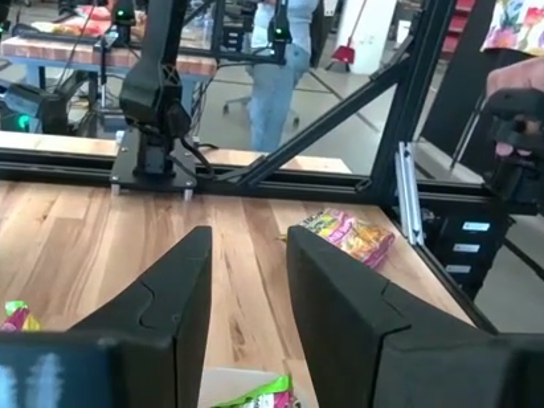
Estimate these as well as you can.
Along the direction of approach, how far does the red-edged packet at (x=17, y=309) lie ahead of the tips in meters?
0.118 metres.

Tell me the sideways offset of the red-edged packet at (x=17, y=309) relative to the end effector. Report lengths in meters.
Left 0.131 metres.

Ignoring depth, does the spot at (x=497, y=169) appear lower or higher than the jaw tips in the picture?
Higher.

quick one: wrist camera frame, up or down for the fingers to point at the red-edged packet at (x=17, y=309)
Down.

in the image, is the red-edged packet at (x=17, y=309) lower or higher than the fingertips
Lower.

